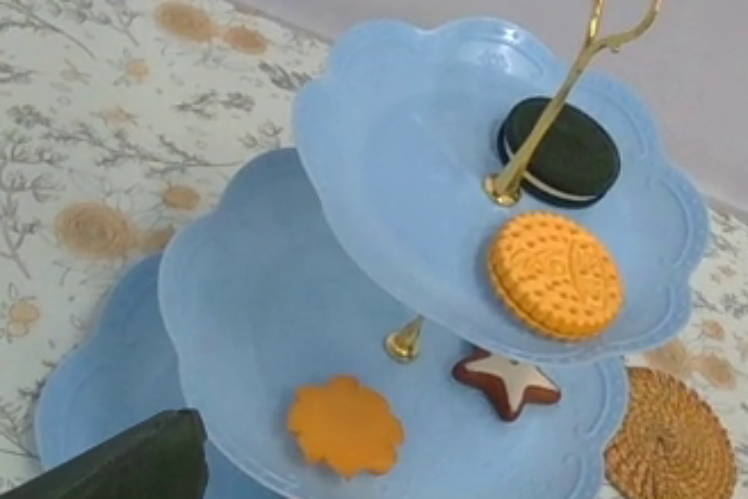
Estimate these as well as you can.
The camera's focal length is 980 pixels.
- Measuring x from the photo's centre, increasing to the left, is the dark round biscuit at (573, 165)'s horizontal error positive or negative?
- Negative.
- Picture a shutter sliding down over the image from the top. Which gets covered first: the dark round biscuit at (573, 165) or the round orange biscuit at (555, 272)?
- The dark round biscuit.
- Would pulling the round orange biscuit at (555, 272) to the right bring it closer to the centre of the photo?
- No.
